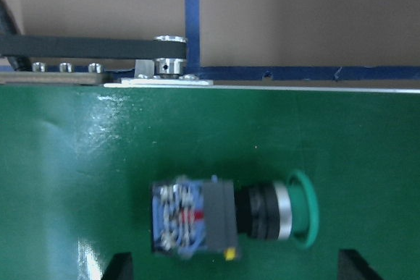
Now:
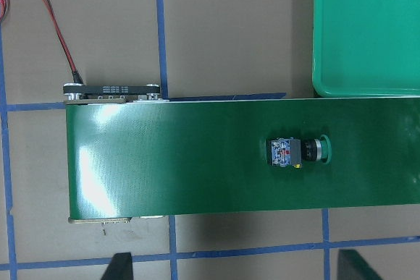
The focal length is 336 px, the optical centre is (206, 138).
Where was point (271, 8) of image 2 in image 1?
out of view
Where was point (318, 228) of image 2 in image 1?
out of view
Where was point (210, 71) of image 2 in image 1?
[293, 13]
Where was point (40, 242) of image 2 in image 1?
out of view
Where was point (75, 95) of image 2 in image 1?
out of view
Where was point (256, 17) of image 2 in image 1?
out of view
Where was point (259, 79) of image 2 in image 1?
[394, 36]
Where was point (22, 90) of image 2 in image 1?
out of view
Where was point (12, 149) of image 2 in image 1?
out of view
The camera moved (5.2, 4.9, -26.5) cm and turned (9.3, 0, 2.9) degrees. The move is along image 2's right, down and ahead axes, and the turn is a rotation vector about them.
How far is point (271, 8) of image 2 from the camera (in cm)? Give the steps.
In image 1: out of view, so can't triangulate
Estimated depth ≈ 51.6 cm
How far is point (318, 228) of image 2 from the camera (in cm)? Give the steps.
In image 1: out of view, so can't triangulate
Estimated depth ≈ 52.9 cm
